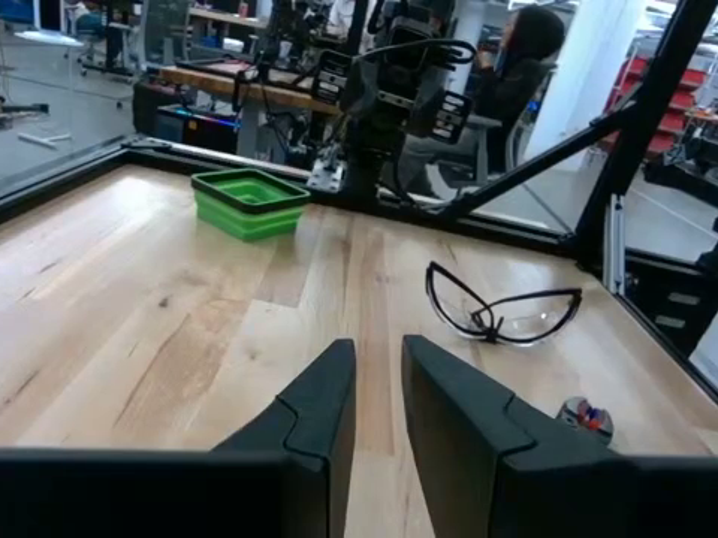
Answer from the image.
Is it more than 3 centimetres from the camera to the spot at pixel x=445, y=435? Yes.
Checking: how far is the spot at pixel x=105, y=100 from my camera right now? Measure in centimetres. 447.8 centimetres.
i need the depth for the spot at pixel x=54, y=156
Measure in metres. 2.999 metres.
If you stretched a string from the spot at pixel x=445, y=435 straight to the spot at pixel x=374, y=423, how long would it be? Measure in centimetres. 27.8 centimetres.
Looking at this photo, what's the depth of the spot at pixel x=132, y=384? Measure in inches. 12.5 inches.
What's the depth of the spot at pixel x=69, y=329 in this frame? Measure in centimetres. 35.3 centimetres.
